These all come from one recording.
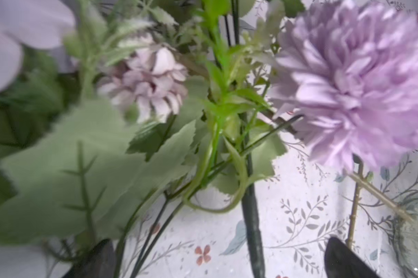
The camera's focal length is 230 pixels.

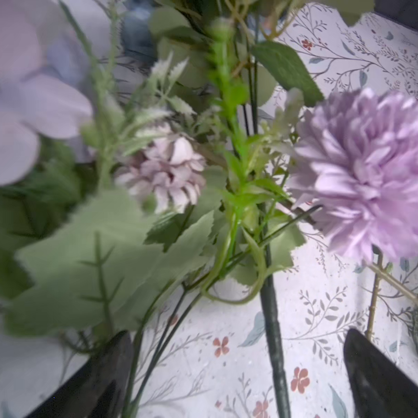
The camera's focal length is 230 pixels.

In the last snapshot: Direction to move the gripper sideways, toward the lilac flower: right.
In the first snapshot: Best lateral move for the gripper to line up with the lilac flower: right.
